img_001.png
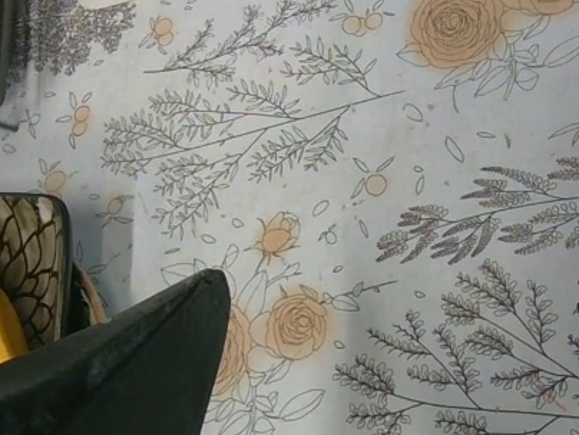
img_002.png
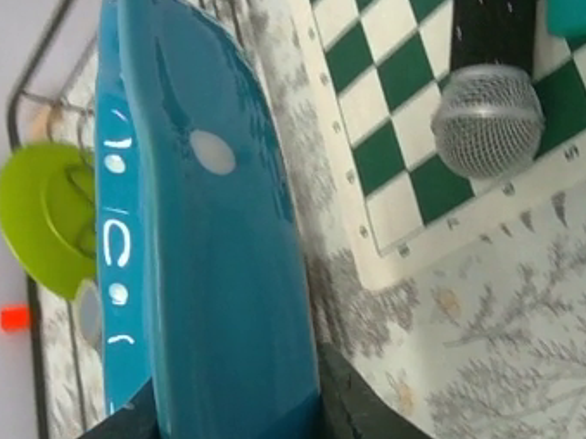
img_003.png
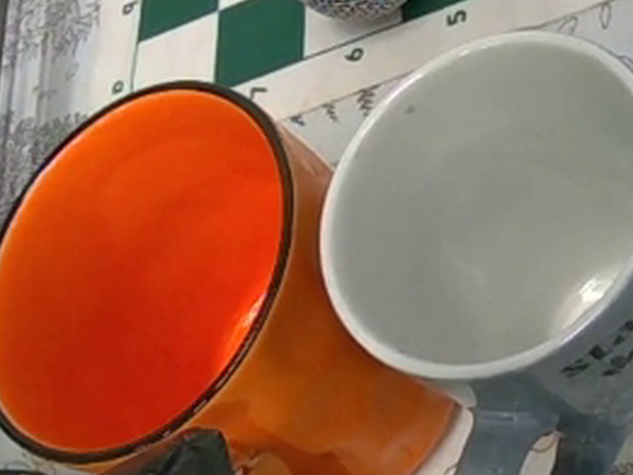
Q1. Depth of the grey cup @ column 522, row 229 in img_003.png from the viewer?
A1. 233mm

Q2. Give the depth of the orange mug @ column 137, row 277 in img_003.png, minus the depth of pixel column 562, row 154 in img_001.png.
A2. 69mm

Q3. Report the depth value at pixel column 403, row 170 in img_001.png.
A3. 248mm

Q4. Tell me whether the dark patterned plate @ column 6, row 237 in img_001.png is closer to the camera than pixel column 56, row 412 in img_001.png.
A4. no

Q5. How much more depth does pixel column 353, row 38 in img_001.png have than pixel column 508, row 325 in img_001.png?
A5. 60mm

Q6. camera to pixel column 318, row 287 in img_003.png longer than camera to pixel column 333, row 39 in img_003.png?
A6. no

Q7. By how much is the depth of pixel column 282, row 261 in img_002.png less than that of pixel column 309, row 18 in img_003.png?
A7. 254mm

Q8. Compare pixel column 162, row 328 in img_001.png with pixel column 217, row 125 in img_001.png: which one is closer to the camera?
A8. pixel column 162, row 328 in img_001.png

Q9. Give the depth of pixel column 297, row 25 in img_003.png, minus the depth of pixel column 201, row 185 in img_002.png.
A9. 262mm

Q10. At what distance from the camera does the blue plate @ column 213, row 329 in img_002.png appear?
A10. 103mm

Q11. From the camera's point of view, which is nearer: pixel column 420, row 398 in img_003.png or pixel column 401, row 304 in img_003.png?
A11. pixel column 401, row 304 in img_003.png

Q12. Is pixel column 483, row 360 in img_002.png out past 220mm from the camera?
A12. yes

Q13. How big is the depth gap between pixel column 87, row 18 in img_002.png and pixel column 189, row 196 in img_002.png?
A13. 680mm

